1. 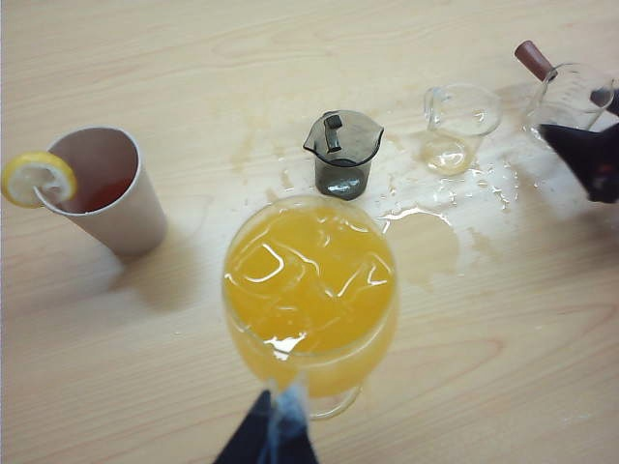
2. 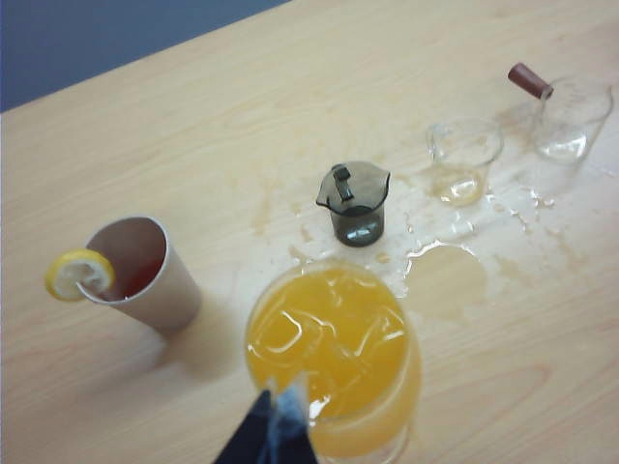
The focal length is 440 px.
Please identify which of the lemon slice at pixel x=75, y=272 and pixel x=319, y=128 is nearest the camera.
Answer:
lemon slice at pixel x=75, y=272
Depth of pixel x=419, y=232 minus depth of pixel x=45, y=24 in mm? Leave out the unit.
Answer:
-133
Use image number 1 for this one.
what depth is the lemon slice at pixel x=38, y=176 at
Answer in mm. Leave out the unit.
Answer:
300
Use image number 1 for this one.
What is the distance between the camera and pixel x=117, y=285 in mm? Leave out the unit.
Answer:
367
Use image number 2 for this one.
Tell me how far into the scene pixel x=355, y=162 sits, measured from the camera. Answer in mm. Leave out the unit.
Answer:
396
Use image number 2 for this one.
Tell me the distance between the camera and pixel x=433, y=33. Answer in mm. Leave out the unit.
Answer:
560
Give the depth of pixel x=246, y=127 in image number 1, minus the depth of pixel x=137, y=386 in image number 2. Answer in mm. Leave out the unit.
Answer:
67
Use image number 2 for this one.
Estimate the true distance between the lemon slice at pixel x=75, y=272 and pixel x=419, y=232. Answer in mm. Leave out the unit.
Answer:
290
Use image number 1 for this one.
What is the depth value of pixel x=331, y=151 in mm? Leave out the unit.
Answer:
412
